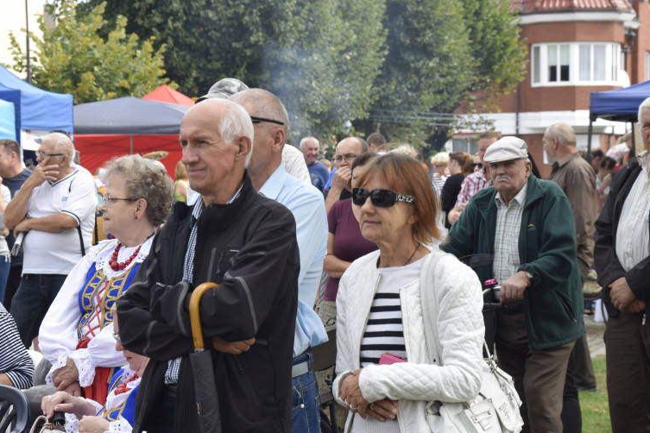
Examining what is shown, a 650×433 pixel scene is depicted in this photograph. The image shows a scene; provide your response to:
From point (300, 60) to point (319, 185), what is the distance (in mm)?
22011

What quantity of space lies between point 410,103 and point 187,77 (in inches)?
638

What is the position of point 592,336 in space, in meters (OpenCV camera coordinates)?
(3.45, 1.55, 12.25)

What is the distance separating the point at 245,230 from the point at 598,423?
5882 mm

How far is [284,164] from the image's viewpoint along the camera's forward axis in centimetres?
440

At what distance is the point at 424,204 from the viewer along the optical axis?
3.43 m

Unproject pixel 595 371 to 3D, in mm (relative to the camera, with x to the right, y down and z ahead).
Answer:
(2867, 1646, 10078)

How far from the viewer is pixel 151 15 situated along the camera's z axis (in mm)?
28588

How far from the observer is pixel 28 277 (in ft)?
22.9

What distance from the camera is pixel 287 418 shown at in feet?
9.32

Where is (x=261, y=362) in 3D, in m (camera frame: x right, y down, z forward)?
(-0.19, 0.44, 2.82)

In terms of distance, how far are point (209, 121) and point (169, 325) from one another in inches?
25.0

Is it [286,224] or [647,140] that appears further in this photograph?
[647,140]

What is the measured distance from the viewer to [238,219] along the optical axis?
9.51 ft

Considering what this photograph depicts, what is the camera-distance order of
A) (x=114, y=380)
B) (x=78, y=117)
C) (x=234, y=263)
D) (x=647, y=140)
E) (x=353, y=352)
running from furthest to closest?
(x=78, y=117) > (x=647, y=140) > (x=114, y=380) > (x=353, y=352) > (x=234, y=263)

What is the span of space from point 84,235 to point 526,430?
11.5 feet

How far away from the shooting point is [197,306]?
105 inches

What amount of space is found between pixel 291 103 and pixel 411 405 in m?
29.8

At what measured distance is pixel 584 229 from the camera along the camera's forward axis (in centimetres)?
878

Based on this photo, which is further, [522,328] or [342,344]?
[522,328]

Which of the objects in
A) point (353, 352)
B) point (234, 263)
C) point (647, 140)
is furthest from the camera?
point (647, 140)

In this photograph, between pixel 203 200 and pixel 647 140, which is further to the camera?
pixel 647 140

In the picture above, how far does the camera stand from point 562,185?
8.84 meters
